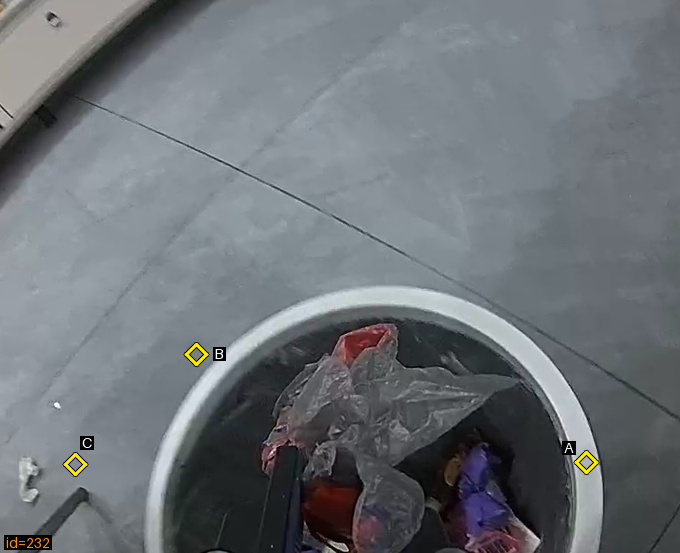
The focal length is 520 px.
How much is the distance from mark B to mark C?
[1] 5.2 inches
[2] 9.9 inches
[2]
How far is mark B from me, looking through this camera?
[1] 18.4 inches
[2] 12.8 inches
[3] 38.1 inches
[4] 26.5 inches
[4]
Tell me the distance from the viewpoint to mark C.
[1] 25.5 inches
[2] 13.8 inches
[1]
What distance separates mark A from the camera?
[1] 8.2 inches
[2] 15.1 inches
[1]
